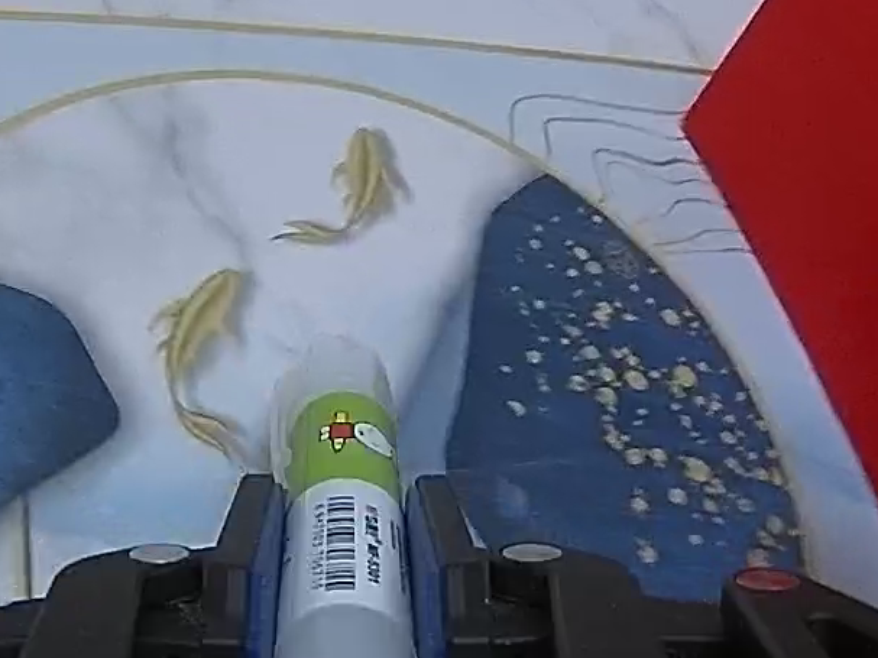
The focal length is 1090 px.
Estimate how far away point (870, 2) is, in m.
0.277
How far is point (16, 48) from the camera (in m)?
0.289
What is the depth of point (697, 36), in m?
0.401
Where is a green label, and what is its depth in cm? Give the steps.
Location: (340, 438)
Endpoints: (288, 445), (394, 445)
Size in the image = 394 − 288 = 106 px
Actual size ≈ 1.6 cm
Depth = focal length × actual size ÷ size in the image = 1090 × 1.6 ÷ 106 = 16.5 cm
